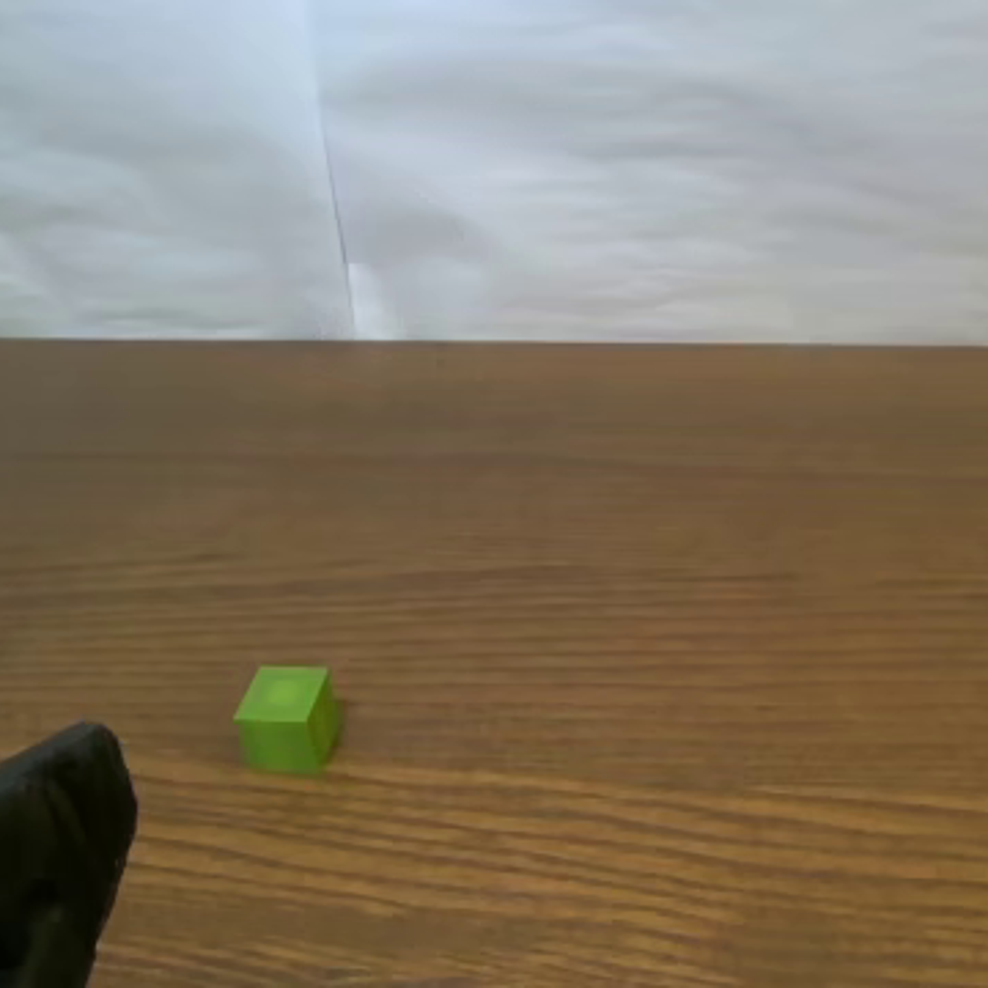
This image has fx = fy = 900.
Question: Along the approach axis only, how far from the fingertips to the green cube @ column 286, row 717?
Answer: 16.2 cm

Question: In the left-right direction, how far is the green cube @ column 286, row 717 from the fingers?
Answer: 9.9 cm left

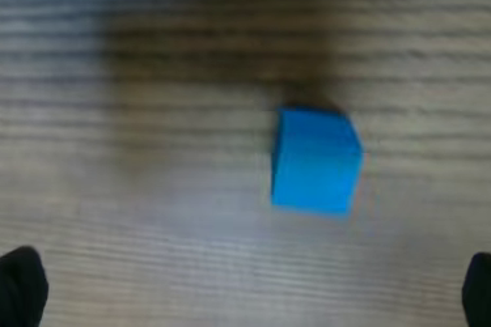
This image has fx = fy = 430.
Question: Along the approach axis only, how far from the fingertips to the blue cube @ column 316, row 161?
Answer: 4.3 cm

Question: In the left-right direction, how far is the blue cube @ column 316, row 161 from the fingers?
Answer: 1.9 cm right

